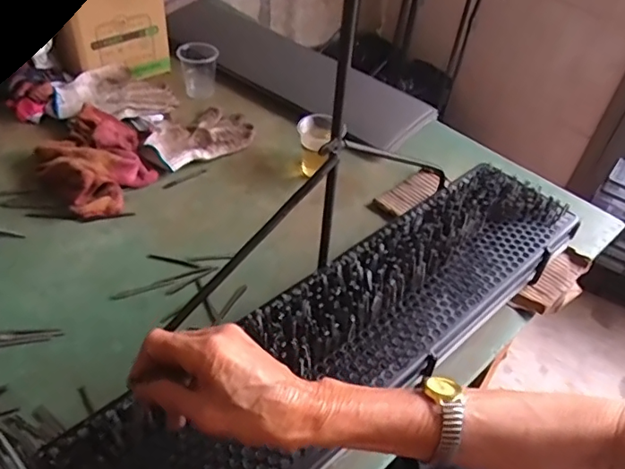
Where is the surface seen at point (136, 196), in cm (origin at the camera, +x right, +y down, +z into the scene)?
(-24.2, -5.2, 73.1)

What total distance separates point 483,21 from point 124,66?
3.339ft

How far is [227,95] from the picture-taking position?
3.051 feet

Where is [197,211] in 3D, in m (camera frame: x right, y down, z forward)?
(-0.152, -0.030, 0.701)

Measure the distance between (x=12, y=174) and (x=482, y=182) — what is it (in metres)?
0.634

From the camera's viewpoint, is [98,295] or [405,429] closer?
[405,429]

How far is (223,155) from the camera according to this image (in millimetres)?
801

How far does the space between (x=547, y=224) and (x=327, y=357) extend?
342 mm

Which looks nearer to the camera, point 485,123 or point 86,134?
point 86,134

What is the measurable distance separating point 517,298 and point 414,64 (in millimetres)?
1098

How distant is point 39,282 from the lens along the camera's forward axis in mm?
604

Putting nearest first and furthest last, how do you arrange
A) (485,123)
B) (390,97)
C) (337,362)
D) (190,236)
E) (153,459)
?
(153,459) < (337,362) < (190,236) < (390,97) < (485,123)

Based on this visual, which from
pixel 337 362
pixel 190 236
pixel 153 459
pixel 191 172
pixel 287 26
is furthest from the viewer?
pixel 287 26

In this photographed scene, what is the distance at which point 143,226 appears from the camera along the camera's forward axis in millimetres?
670

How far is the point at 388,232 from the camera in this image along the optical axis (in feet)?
1.950

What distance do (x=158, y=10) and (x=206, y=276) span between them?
524mm

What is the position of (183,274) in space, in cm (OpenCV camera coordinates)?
(-15.4, 4.7, 63.2)

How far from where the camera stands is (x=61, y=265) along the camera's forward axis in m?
0.623

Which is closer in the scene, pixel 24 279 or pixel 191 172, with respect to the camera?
pixel 24 279

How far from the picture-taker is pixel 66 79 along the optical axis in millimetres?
890

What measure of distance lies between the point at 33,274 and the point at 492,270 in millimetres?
520

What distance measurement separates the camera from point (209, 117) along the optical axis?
34.39 inches

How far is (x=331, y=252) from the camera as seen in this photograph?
27.22 inches
